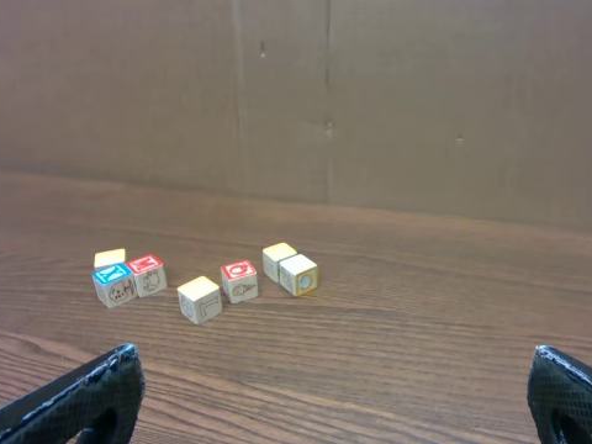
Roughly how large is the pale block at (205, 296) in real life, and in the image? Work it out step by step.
Real size ≈ 4.1 cm
Endpoints: (181, 309), (219, 290)
Apparent size = √((219 − 181)² + (309 − 290)²) = 42 px
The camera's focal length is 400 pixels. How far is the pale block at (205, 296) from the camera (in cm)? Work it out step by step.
Distance from the camera = focal length × real size ÷ apparent size = 400 × 4.1 ÷ 42 = 39.0 cm
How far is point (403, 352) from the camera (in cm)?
35.5
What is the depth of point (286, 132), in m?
0.631
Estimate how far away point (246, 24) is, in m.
0.580
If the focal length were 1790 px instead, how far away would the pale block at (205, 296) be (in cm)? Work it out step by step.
Distance from the camera = focal length × real size ÷ apparent size = 1790 × 4.1 ÷ 42 = 174.7 cm
